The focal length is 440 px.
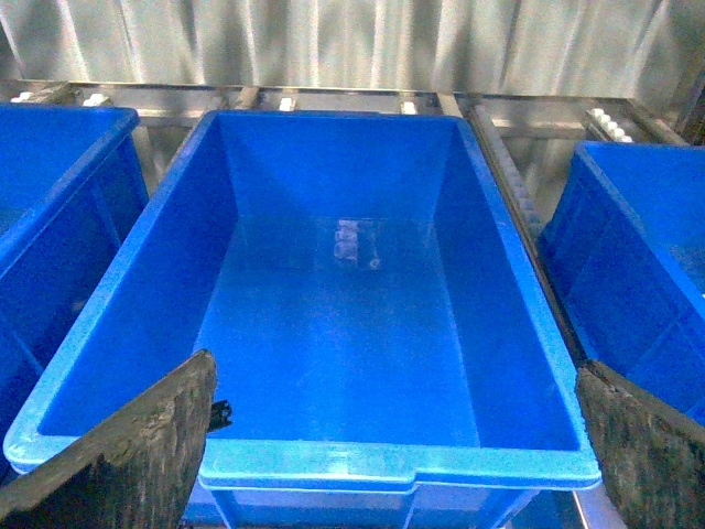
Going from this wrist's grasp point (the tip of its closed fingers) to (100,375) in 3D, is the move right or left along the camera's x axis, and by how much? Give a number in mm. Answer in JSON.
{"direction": "left", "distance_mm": 190}

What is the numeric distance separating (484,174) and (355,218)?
25.2cm

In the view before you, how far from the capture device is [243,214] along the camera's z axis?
2.346 ft

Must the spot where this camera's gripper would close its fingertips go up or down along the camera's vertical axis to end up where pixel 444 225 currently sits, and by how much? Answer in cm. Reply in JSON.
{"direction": "up", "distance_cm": 8.7}

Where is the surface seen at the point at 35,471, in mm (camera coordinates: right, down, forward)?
(-46, 29, 64)

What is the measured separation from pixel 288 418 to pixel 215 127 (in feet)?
1.355

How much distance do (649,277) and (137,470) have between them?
463mm

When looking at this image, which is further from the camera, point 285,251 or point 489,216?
point 285,251

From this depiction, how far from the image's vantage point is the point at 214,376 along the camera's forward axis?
0.102 m

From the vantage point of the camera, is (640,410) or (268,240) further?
(268,240)

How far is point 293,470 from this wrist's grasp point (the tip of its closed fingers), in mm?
155

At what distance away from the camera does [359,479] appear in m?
0.228

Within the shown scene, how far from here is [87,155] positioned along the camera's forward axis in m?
0.474

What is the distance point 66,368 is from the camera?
0.927ft

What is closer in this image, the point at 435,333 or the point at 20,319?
the point at 20,319

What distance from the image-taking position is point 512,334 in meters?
0.367

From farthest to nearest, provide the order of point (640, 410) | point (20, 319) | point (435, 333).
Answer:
point (435, 333) > point (20, 319) > point (640, 410)

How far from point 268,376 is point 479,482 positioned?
299mm

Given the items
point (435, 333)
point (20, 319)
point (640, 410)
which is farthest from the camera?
point (435, 333)

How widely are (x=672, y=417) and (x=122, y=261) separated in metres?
0.396

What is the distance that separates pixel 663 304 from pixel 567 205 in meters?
0.207

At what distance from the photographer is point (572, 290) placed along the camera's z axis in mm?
544

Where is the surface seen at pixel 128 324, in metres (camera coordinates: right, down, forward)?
(-0.186, 0.045, 0.364)

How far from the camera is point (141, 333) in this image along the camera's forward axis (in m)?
0.384

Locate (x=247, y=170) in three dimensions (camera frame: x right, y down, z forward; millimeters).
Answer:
(-159, -153, 670)

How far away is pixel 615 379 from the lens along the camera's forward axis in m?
0.090

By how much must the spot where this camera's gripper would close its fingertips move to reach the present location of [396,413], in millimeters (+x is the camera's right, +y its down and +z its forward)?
(37, 126, 352)
